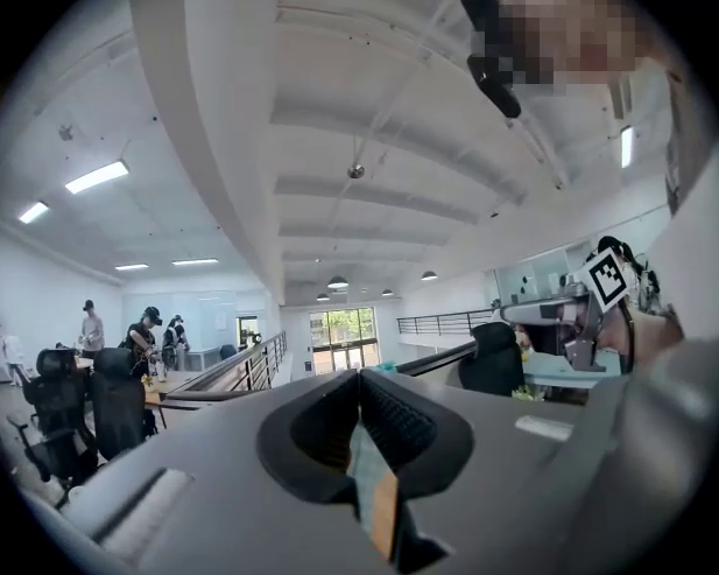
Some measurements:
The spot at x=231, y=365 sits 124 cm from the camera.
The spot at x=404, y=321 and the spot at x=490, y=235 are 453 cm apart.
From the viewpoint of this photo, the spot at x=430, y=242 is 563 cm away.
The actual distance between the spot at x=430, y=242 and the spot at x=284, y=235 is close to 456 cm.
Out of the spot at x=490, y=235 and the spot at x=429, y=246, the one further from the camera is the spot at x=429, y=246.
Of the spot at x=404, y=321 and the spot at x=486, y=232, the more remote from the camera is the spot at x=404, y=321.
